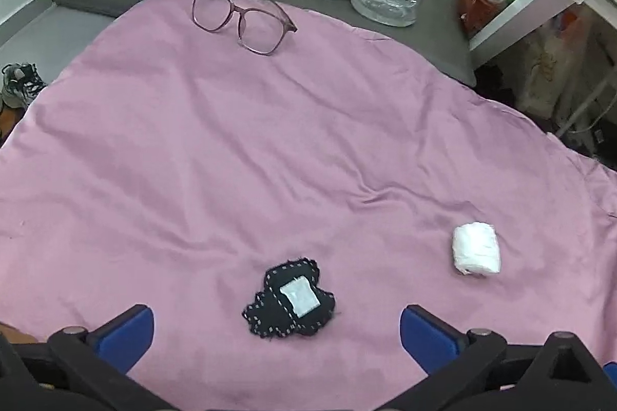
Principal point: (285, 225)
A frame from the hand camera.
> What would the coordinates of the black stitched fabric toy be in the camera's reference frame (x forward, y left, z up), in metres?
[0.267, -0.007, -0.062]
